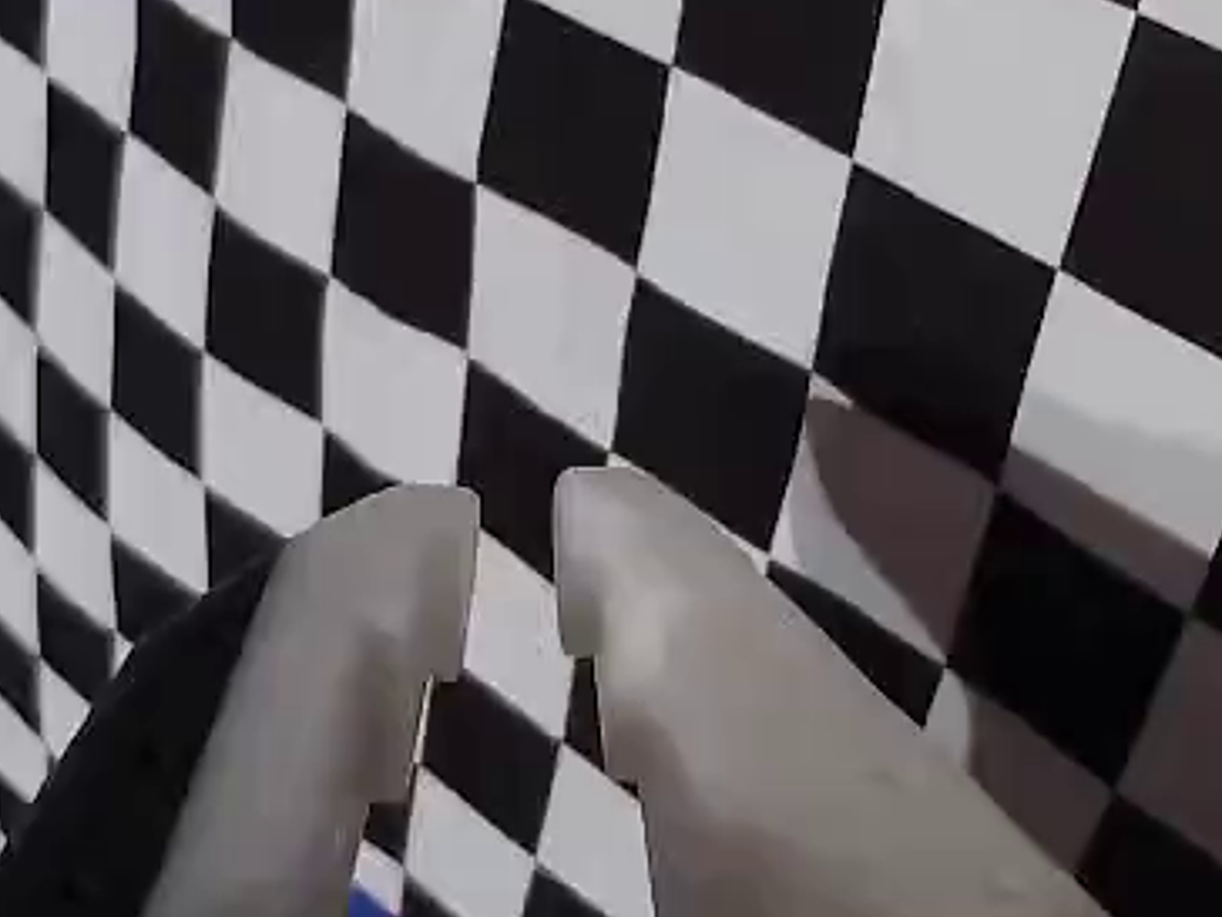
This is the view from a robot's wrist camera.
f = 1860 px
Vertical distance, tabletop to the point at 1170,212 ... 0 mm.
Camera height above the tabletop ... 118 mm.
